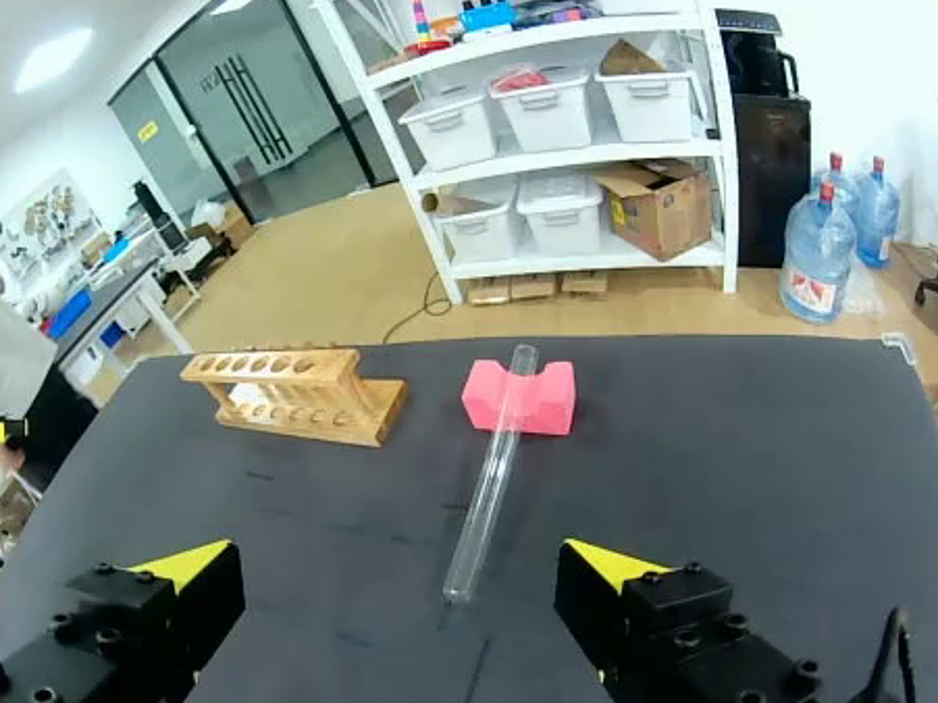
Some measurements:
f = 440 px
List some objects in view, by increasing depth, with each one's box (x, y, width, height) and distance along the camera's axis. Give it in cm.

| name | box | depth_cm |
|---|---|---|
| pink test tube holder | [462, 360, 114, 75] | 30.3 |
| wooden test tube rack | [181, 347, 225, 100] | 41.5 |
| white plastic bin | [595, 71, 108, 73] | 95.0 |
| white plastic bin | [489, 67, 102, 85] | 109.1 |
| white metal shelf | [414, 121, 308, 70] | 111.5 |
| brown cardboard box | [595, 160, 116, 100] | 116.5 |
| white plastic bin | [399, 87, 98, 84] | 124.5 |
| white plastic bin | [516, 173, 87, 83] | 136.2 |
| white metal shelf | [451, 229, 275, 50] | 140.7 |
| white plastic bin | [435, 179, 87, 83] | 155.8 |

